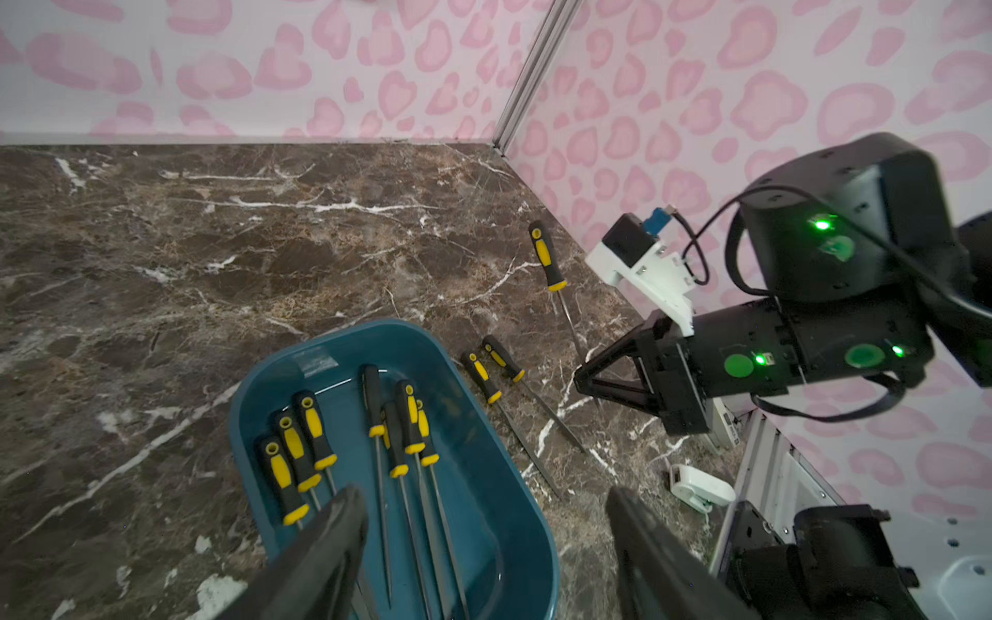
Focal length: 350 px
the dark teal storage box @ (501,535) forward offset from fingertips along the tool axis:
12.1 centimeters
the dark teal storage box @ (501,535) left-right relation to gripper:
Right
